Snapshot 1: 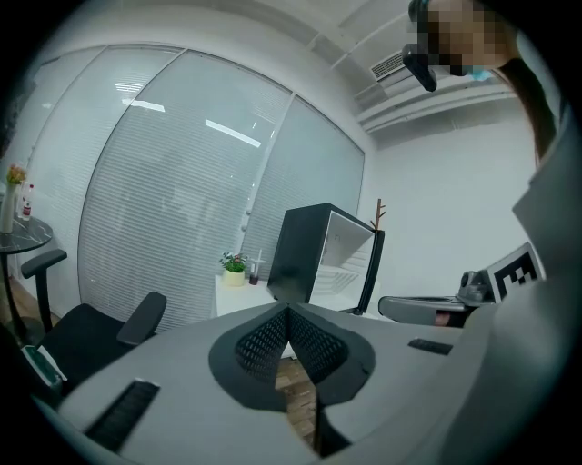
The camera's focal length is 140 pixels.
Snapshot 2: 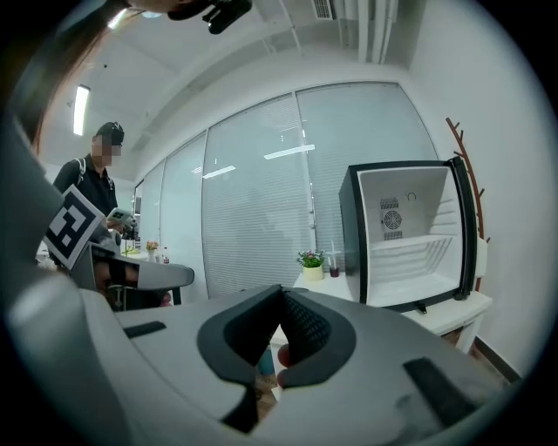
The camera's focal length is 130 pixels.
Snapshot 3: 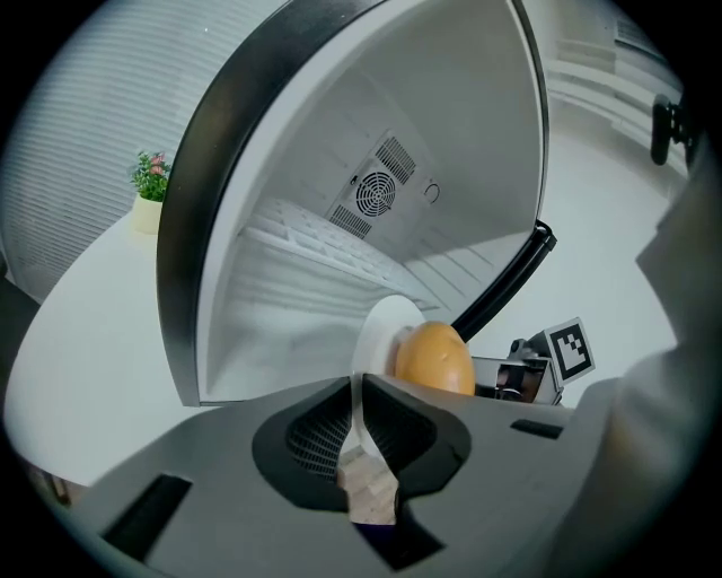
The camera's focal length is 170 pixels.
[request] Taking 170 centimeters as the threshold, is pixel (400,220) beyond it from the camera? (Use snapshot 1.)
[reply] No
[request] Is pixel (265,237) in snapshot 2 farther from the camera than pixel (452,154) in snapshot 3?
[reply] Yes
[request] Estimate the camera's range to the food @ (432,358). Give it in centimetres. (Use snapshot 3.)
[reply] 11.1
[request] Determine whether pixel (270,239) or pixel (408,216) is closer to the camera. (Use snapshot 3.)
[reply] pixel (270,239)
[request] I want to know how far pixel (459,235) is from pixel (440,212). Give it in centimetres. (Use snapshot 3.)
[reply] 8.1
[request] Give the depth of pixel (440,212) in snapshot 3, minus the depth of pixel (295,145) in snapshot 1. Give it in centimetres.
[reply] -61.5
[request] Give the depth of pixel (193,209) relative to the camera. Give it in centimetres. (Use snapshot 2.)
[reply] 132.8
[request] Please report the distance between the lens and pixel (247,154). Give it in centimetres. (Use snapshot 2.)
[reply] 110.9
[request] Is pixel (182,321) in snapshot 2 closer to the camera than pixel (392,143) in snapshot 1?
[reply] Yes
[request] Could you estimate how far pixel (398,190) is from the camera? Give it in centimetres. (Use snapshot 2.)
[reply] 46.7
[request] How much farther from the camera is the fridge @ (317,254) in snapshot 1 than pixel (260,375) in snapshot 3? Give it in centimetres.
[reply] 30.5
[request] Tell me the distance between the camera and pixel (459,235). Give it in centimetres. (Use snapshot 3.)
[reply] 33.0
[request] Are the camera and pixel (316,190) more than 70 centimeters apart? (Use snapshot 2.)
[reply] Yes
